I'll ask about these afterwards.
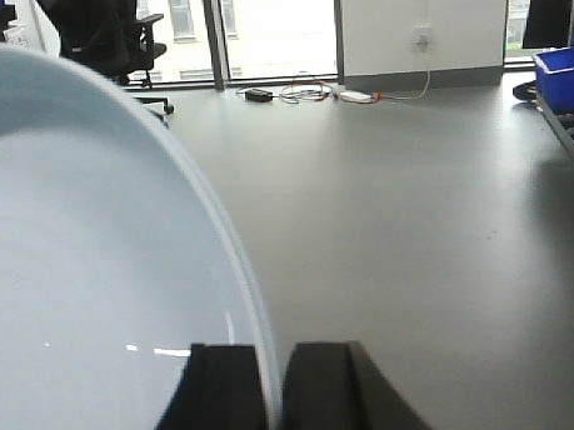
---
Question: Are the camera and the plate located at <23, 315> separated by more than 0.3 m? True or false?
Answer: false

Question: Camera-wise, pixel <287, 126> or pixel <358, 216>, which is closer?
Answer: pixel <358, 216>

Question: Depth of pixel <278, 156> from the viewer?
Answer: 3.02 m

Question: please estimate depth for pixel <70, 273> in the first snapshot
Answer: 0.19 m

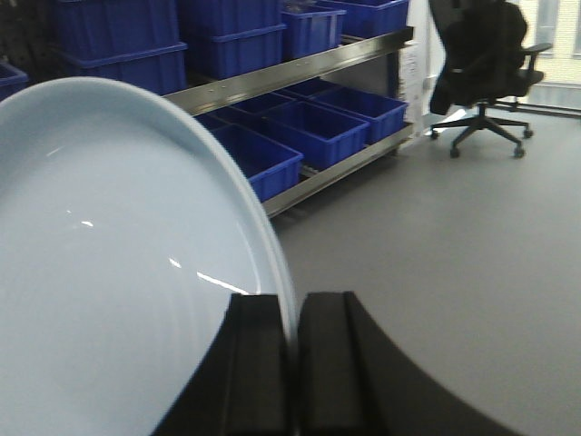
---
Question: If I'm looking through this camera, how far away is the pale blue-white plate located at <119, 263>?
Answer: 0.16 m

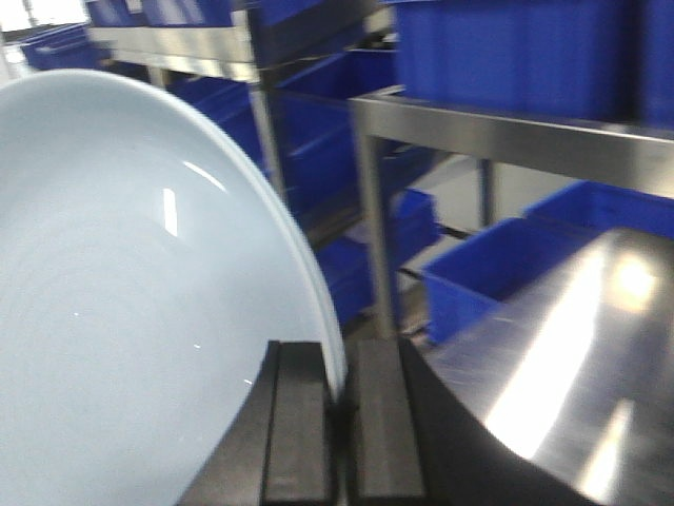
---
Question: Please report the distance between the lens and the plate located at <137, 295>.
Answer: 0.16 m

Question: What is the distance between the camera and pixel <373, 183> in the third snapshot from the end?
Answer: 2.62 m

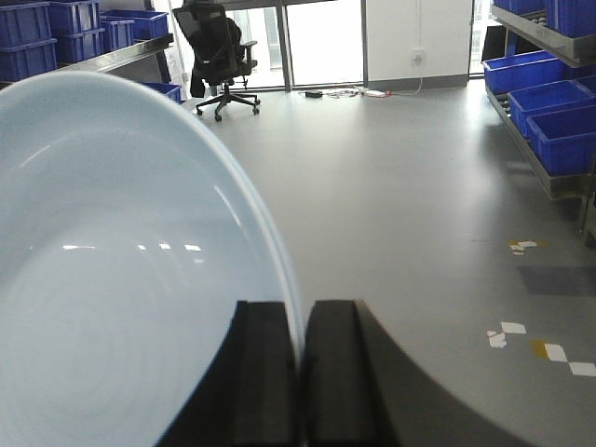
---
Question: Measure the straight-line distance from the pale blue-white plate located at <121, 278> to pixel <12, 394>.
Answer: 0.06 m

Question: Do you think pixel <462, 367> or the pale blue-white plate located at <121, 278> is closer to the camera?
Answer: the pale blue-white plate located at <121, 278>

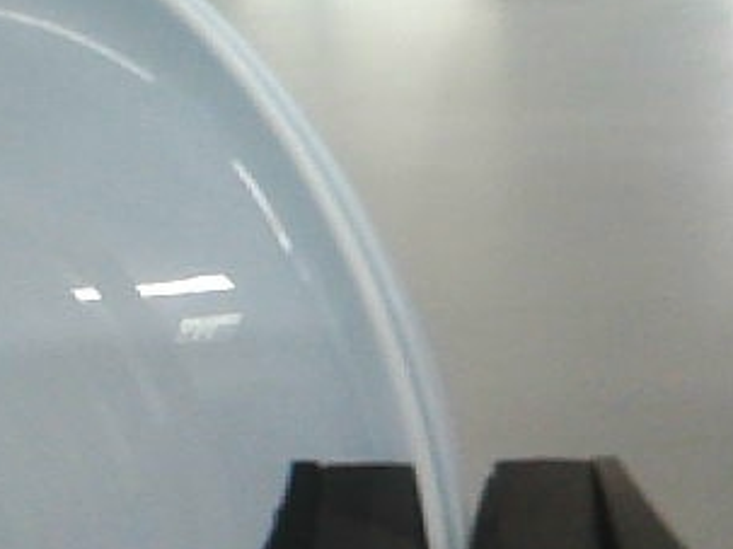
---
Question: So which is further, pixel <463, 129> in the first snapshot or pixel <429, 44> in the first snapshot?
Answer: pixel <429, 44> in the first snapshot

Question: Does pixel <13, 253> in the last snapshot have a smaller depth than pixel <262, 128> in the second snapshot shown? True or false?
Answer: true

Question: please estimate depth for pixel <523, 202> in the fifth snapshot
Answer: 2.46 m

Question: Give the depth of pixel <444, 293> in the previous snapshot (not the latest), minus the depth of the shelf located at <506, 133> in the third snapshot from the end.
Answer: 0.98 m

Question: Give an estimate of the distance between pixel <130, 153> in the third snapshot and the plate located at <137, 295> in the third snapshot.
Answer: 0.05 m

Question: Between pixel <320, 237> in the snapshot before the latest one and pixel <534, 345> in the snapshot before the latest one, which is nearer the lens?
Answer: pixel <534, 345> in the snapshot before the latest one

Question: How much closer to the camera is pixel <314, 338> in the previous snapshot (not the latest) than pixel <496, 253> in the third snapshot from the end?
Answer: 1.27 m

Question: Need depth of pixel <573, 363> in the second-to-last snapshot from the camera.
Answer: 1.32 m

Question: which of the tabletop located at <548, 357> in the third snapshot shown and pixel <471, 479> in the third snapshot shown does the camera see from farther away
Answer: the tabletop located at <548, 357> in the third snapshot shown

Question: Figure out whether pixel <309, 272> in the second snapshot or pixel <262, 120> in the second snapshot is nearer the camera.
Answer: pixel <309, 272> in the second snapshot

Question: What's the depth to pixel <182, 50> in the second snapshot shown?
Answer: 1.59 m

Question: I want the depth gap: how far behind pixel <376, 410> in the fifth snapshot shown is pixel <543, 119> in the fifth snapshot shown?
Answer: 2.71 m

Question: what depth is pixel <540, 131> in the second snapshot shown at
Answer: 3.05 m

